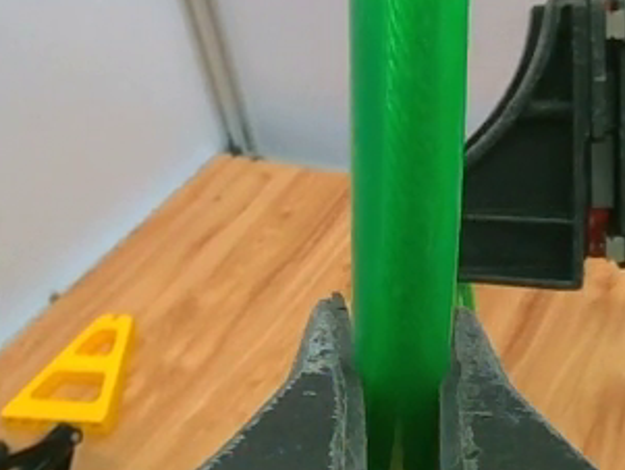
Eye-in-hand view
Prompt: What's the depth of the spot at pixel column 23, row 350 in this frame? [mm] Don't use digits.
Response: Eight hundred sixty-five millimetres.

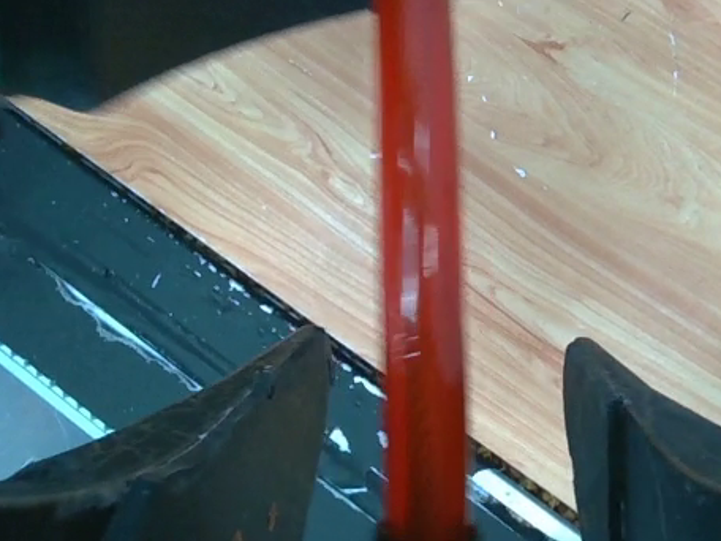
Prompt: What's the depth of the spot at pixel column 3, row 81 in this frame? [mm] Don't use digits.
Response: One hundred five millimetres.

